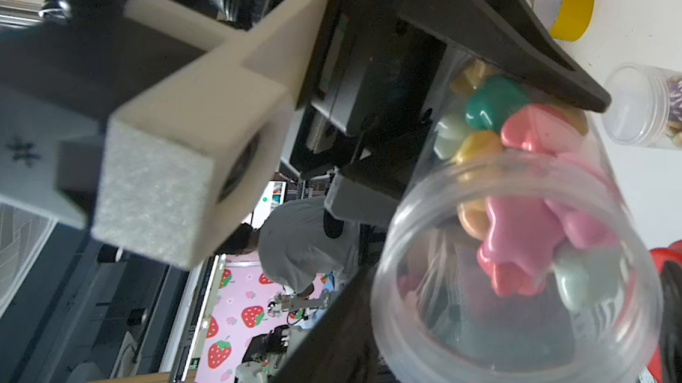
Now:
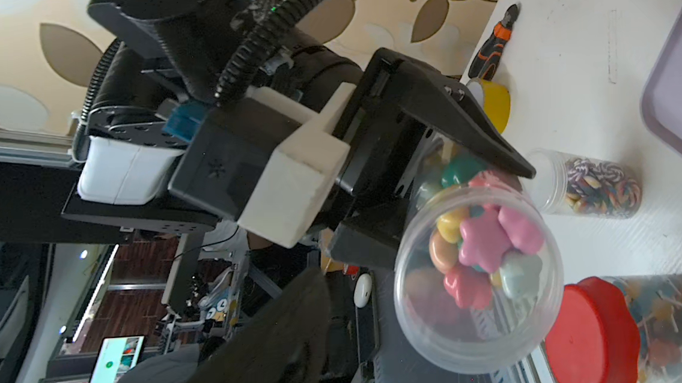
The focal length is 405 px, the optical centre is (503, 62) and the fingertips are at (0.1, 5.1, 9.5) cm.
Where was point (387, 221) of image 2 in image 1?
[405, 163]
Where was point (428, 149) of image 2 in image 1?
[456, 64]
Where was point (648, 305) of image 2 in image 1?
out of view
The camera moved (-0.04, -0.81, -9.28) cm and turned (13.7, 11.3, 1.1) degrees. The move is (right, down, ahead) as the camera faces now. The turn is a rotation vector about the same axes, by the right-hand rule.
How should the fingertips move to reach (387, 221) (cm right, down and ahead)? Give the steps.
In image 1: (405, 163)
Lens distortion: small
Without the rotation = (405, 163) rotated by (-13.7, -11.3, -1.1) degrees = (303, 291)
Parallax in x = 303 − 387 = -84 px
Pixels from centre = 303 − 503 = -200 px
Depth = (focal length × move right − pixels from centre × move ahead) ÷ parallax = (405 × (-0.04) − (-200) × (-9.28)) ÷ (-84) = (-16.2 − 1856) ÷ (-84) = -1872.2 ÷ (-84) = 22.3 cm
Right of the camera ≈ -6.4 cm
Down from the camera ≈ 8.2 cm
From the fingertips = (right, down, depth) − fingertips = (-6.4, 8.2, 22.3) − (0.1, 5.1, 9.5) = (-6.5, 3.1, 12.8) cm
Would the fingertips close on that exact spot? no
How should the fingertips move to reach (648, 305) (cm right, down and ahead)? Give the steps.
In image 1: out of view, so can't triangulate
Depth ≈ 29.9 cm
Right of the camera ≈ 10.7 cm
Down from the camera ≈ 16.8 cm
From the fingertips = (right, down, depth) − fingertips = (10.7, 16.8, 29.9) − (0.1, 5.1, 9.5) = (10.6, 11.7, 20.4) cm
Would the fingertips close on that exact spot? no
